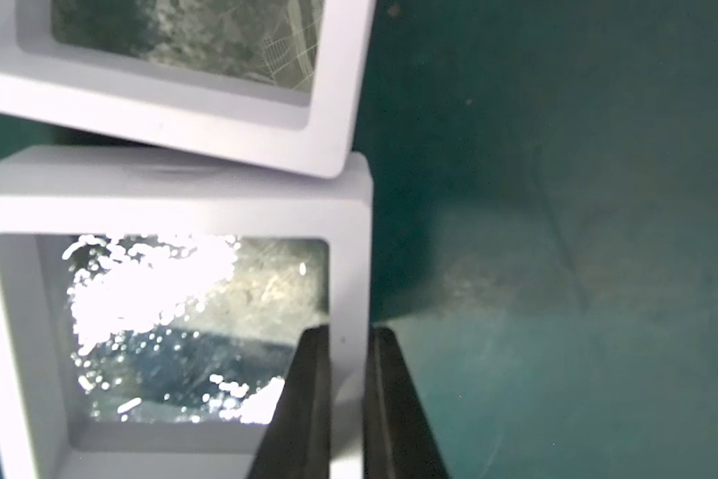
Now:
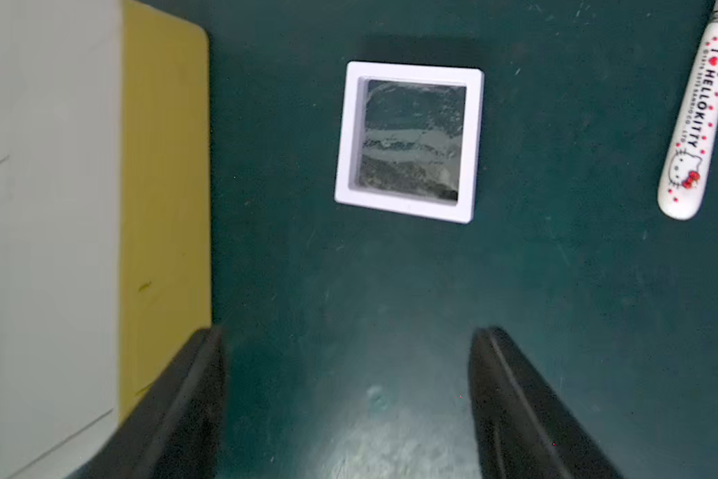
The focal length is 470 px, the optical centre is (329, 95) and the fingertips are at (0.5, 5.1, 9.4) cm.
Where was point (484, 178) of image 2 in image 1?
[386, 44]
